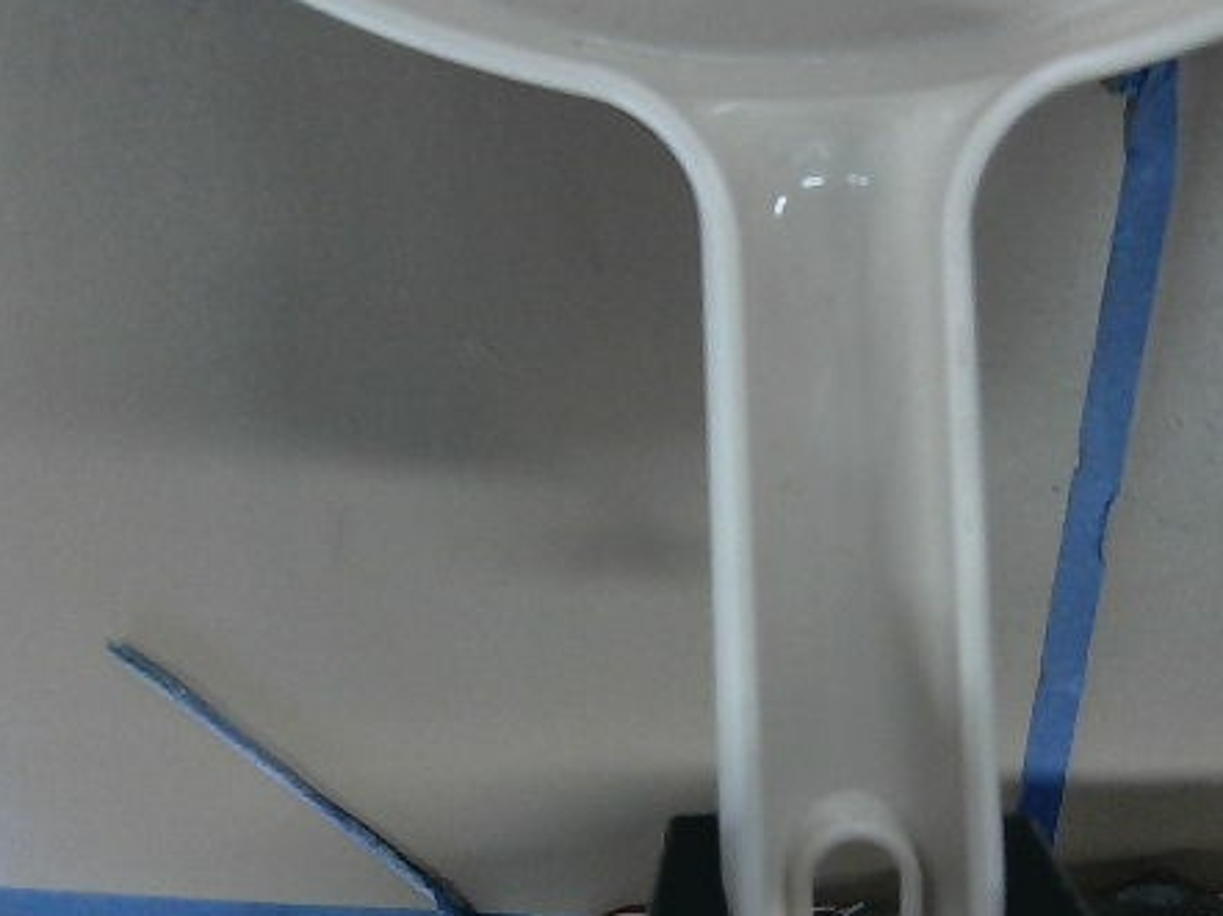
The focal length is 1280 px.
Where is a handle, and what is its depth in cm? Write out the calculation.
Pixel: (856, 671)
Edges: (719, 601), (984, 595)
Span in the image = √((984 − 719)² + (601 − 595)²) = 265 px
Physical span ≈ 3.1 cm
Depth = focal length × physical span ÷ span in the image = 1280 × 3.1 ÷ 265 = 15.0 cm
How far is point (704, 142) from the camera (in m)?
0.153
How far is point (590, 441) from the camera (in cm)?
25.4
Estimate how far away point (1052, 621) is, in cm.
26.8
